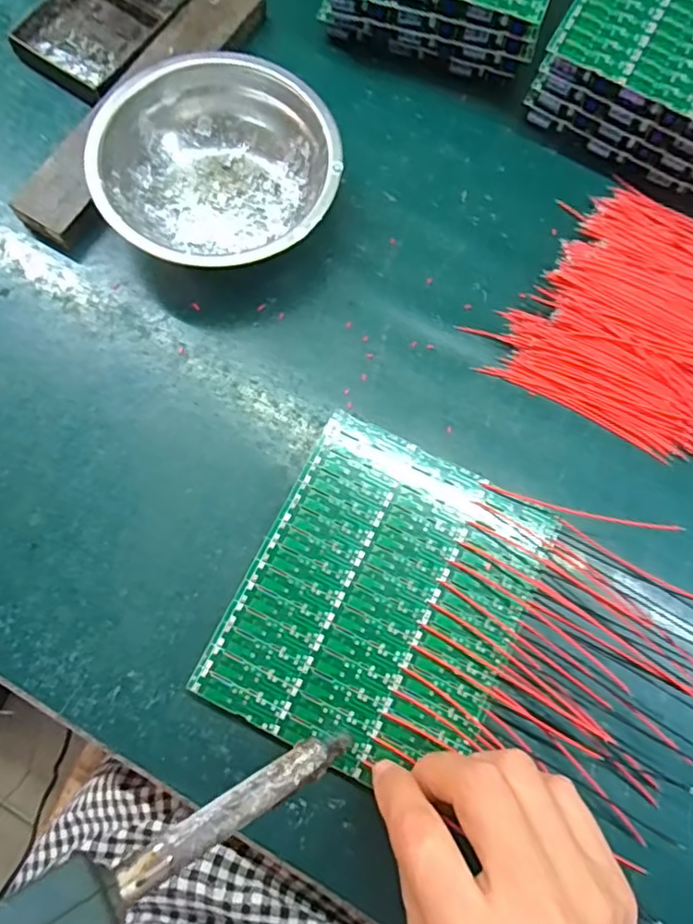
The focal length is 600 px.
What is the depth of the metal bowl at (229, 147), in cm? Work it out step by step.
Edge pixels: (83, 160), (342, 160)
Physical size ≈ 14.2 cm
Size in the image = 342 - 83 = 259 px
Distance = focal length · physical size / size in the image = 600 · 14.2 / 259 = 32.9 cm
